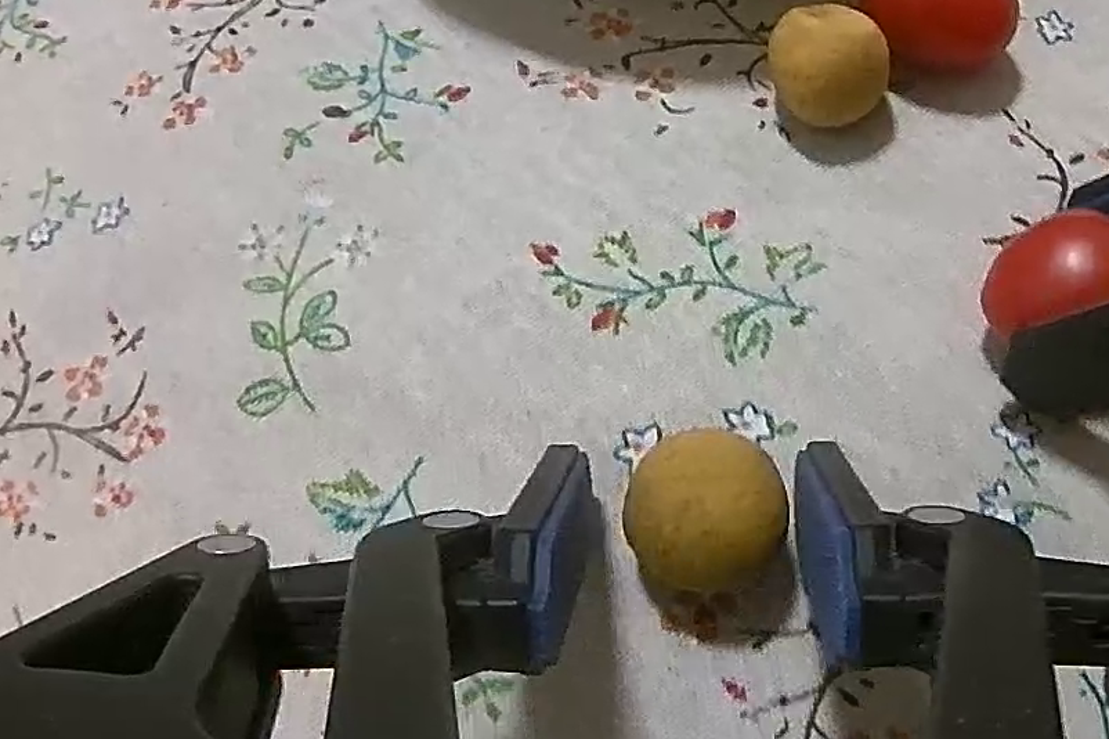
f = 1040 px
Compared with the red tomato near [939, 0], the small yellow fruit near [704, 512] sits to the left in the photo.
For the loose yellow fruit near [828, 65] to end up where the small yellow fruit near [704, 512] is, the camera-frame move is 1.0 in left, 2.9 in down and 2.1 in back.
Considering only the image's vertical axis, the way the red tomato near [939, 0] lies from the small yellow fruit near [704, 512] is up.
